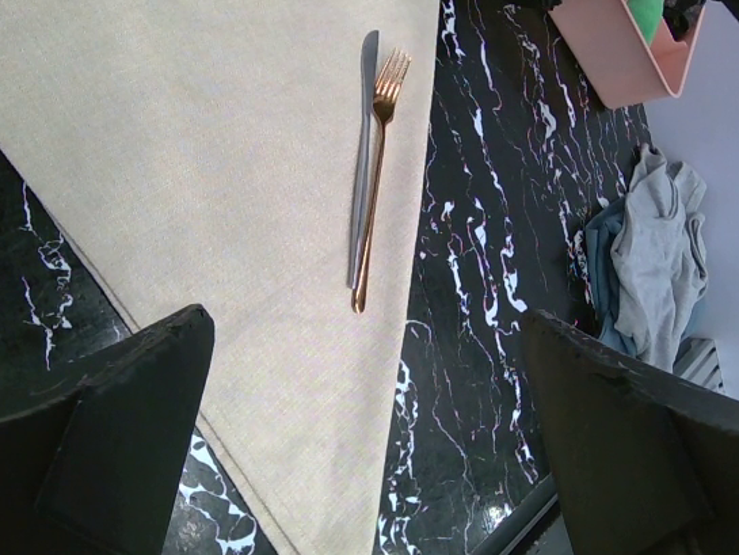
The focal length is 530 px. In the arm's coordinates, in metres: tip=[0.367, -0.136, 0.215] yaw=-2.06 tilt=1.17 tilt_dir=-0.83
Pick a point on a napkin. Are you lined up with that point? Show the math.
Napkin: pixel (185, 124)
Spot straight below the gripper: (153, 332)
Offset right in the picture ≈ 0.006 m
Offset up in the picture ≈ 0.128 m
Picture right, in the arm's axes = (cos(yaw), sin(yaw)) = (cos(-2.06), sin(-2.06)) = (-0.470, -0.883)
Picture up, in the arm's axes = (-sin(yaw), cos(yaw)) = (0.883, -0.470)
Move = offset right × picture right + offset up × picture up = 0.006 × (-0.470, -0.883) + 0.128 × (0.883, -0.470) = (0.110, -0.065) m
New position = tip + move = (0.367, -0.136) + (0.110, -0.065) = (0.477, -0.201) m
Distance to move = √(0.110² + (-0.065)²) = 0.128 m
Lined up (within 0.02 m)? 0.128 ≥ 0.02, so no
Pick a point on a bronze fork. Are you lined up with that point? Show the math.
Bronze fork: pixel (374, 181)
Spot straight below the gripper: (153, 332)
Offset right in the picture ≈ 0.155 m
Offset up in the picture ≈ 0.123 m
Picture right, in the arm's axes = (cos(yaw), sin(yaw)) = (cos(-2.06), sin(-2.06)) = (-0.470, -0.883)
Picture up, in the arm's axes = (-sin(yaw), cos(yaw)) = (0.883, -0.470)
Move = offset right × picture right + offset up × picture up = 0.155 × (-0.470, -0.883) + 0.123 × (0.883, -0.470) = (0.036, -0.195) m
New position = tip + move = (0.367, -0.136) + (0.036, -0.195) = (0.403, -0.331) m
Distance to move = √(0.036² + (-0.195)²) = 0.198 m
Lined up (within 0.02 m)? 0.198 ≥ 0.02, so no
